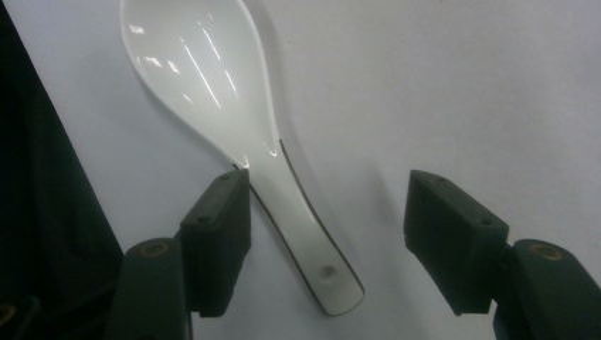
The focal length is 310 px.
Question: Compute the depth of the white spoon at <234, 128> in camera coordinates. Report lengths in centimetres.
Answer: 10.7 centimetres or so.

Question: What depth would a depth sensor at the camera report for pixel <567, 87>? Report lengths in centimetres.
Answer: Somewhere near 12.3 centimetres.

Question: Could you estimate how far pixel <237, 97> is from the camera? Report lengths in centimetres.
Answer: About 10.7 centimetres from the camera.

